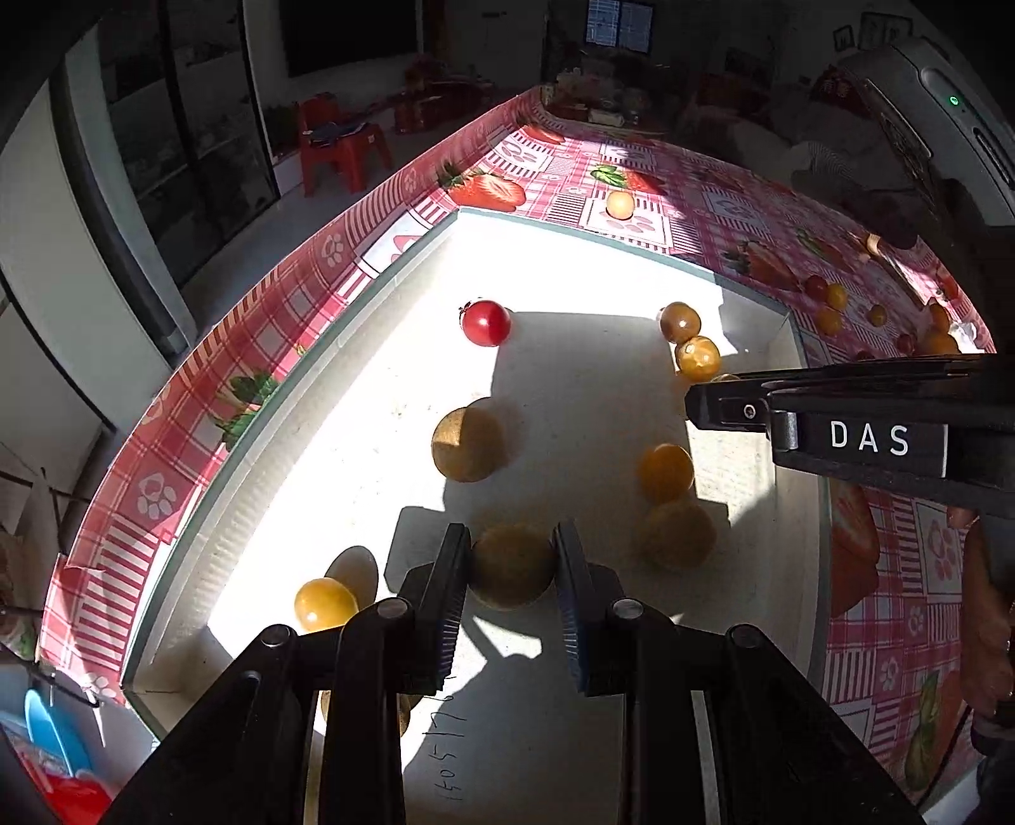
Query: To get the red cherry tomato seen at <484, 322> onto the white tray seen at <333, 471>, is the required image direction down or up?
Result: down
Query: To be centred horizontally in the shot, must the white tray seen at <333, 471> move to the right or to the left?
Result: right
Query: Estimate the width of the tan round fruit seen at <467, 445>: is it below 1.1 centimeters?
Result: no
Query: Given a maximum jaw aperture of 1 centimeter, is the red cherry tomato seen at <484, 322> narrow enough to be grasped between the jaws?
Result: no
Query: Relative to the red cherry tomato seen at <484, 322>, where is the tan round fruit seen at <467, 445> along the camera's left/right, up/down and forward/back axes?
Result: 0.3 centimeters left, 5.4 centimeters down and 4.0 centimeters back
